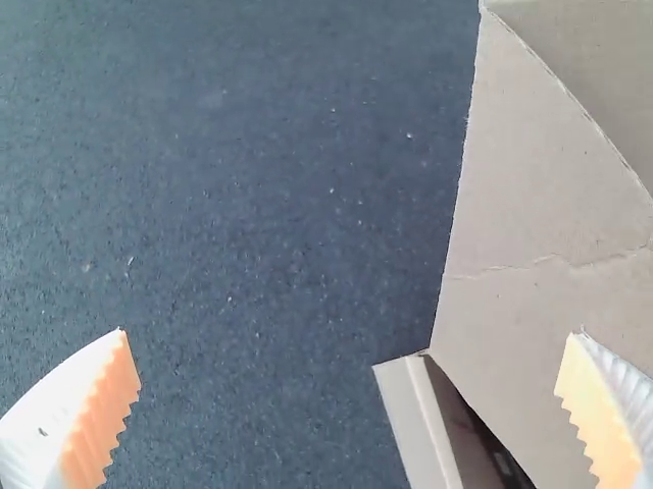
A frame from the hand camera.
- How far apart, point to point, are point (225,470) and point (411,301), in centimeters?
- 12.6 centimetres
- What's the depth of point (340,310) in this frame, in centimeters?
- 27.6 centimetres
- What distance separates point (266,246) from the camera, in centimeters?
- 28.0 centimetres
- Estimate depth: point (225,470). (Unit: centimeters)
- 25.1 centimetres
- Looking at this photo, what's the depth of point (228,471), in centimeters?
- 25.1 centimetres
